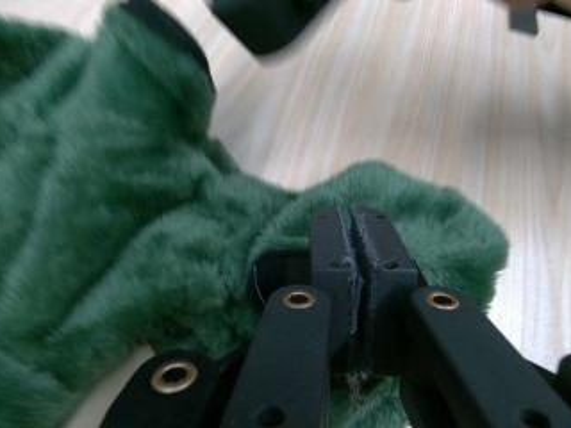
How far apart are the point at column 13, row 22 and the garment at column 95, row 179 in real space, point to point?
0.102 m
distance from camera to the point at column 261, row 325?
0.064 m
From the camera, how far is the point at column 138, row 182?
0.136 m
Check: the garment at column 95, row 179 nearer than 0.07 m to camera? Yes or no?
no
If I'm looking through this camera, how far away is the point at column 388, row 129?
0.222 m
Judge whether the point at column 63, row 352 lies more than 0.17 m away from the camera. Yes or no?
no
distance camera the point at column 498, row 25
0.289 m
Camera distance of the point at column 13, row 22?
0.174 m
